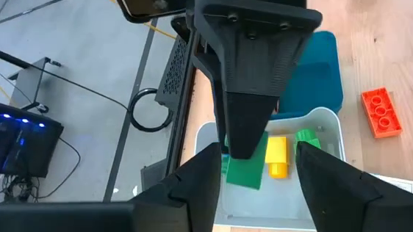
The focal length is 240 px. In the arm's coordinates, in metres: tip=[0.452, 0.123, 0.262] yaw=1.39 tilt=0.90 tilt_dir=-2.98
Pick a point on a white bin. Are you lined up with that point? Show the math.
White bin: pixel (325, 120)
Going straight down, the gripper lands at: (318, 203)
Error right in the image ≈ 0.029 m
Error up in the image ≈ 0.092 m
Image right, in the arm's axes = (cos(yaw), sin(yaw)) = (cos(1.39), sin(1.39)) = (0.180, 0.984)
Image up, in the arm's axes = (-sin(yaw), cos(yaw)) = (-0.984, 0.180)
Move = error right * image right + error up * image up = 0.029 * (0.180, 0.984) + 0.092 * (-0.984, 0.180) = (-0.085, 0.045) m
Goal = tip + move = (0.452, 0.123) + (-0.085, 0.045) = (0.367, 0.168) m
Length of the move = sqrt((-0.085)^2 + 0.045^2) = 0.096 m
Lined up (within 0.02 m)? 0.096 >= 0.02, so no
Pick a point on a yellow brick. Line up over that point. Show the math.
Yellow brick: pixel (276, 155)
Going straight down, the gripper lands at: (318, 203)
Error right in the image ≈ -0.045 m
Error up in the image ≈ 0.062 m
Image right, in the arm's axes = (cos(yaw), sin(yaw)) = (cos(1.39), sin(1.39)) = (0.180, 0.984)
Image up, in the arm's axes = (-sin(yaw), cos(yaw)) = (-0.984, 0.180)
Move = error right * image right + error up * image up = -0.045 * (0.180, 0.984) + 0.062 * (-0.984, 0.180) = (-0.069, -0.033) m
Goal = tip + move = (0.452, 0.123) + (-0.069, -0.033) = (0.383, 0.090) m
Length of the move = sqrt((-0.069)^2 + (-0.033)^2) = 0.076 m
Lined up before moving (within 0.02 m)? 0.076 >= 0.02, so no
